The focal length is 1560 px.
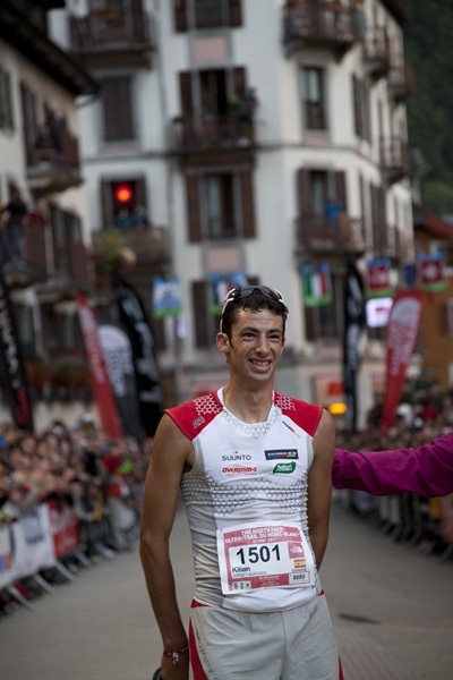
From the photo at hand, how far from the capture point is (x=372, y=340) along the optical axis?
184 feet

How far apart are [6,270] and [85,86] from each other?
10947 millimetres

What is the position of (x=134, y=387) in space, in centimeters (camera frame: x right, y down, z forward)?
(-173, 88, 2939)

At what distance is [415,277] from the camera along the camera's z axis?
2186 inches

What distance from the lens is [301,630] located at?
5059mm

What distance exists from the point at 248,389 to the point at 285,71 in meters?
47.6

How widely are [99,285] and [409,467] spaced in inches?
1599

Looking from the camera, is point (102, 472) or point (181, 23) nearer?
point (102, 472)

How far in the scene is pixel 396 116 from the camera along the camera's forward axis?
6309 centimetres

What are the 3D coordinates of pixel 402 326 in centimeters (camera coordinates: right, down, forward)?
(356, -26, 3161)

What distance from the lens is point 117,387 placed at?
29.6 meters

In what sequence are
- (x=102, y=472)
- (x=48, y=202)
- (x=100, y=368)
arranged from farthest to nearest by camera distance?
(x=48, y=202), (x=100, y=368), (x=102, y=472)

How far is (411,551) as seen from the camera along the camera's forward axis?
2206 centimetres

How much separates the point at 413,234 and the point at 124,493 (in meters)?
49.7

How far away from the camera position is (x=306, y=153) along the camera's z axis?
5250cm

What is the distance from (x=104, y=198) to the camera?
52.1 m

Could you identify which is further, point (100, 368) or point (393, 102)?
point (393, 102)

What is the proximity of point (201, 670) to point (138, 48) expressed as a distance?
47.7 m

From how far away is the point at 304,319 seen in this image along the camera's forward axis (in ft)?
170

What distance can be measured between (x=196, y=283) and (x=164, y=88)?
6.56 meters

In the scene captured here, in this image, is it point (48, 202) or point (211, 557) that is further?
point (48, 202)

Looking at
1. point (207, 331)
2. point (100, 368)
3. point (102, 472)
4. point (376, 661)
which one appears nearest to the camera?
point (376, 661)

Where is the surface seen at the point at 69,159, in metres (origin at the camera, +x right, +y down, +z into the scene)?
(-3.99, -4.60, 39.84)
